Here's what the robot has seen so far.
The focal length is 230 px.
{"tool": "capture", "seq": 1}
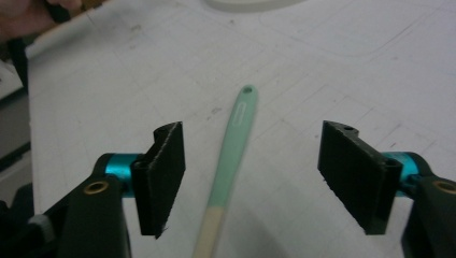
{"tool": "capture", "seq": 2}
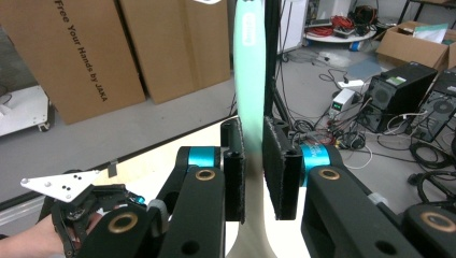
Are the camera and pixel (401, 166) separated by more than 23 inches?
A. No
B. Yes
B

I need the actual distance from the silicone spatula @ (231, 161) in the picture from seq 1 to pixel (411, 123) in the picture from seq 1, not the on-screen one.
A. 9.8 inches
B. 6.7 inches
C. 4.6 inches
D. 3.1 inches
C

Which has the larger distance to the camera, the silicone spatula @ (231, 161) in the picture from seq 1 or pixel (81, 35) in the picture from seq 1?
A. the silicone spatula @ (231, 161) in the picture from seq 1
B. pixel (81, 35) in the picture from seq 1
B

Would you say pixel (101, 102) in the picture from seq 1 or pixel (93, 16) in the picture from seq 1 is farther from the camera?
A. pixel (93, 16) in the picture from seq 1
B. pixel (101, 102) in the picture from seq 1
A

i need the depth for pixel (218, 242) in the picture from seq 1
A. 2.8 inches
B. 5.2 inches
B

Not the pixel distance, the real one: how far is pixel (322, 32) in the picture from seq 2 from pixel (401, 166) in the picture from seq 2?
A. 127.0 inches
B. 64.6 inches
B

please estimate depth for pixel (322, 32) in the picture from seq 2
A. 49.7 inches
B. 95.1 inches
B

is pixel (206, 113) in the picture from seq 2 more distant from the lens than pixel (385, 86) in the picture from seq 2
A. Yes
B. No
A

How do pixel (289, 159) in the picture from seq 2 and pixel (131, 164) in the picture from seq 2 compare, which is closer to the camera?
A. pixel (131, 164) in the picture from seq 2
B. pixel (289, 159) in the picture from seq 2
B

